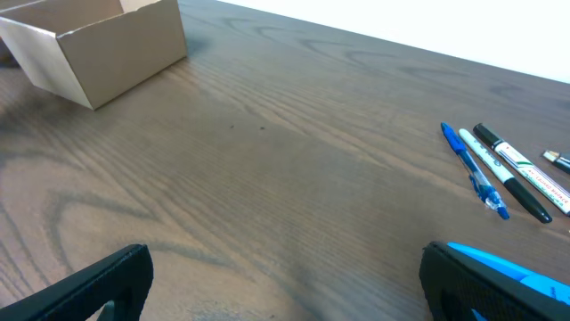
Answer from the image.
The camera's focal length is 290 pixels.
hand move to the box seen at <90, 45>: 233 mm left, 52 mm up, 296 mm forward
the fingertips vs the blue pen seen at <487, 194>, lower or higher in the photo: lower
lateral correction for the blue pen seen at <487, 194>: right
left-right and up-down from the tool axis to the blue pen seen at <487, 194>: 204 mm right, 80 mm down
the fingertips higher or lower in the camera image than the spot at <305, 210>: lower
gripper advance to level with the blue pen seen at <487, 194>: 175 mm
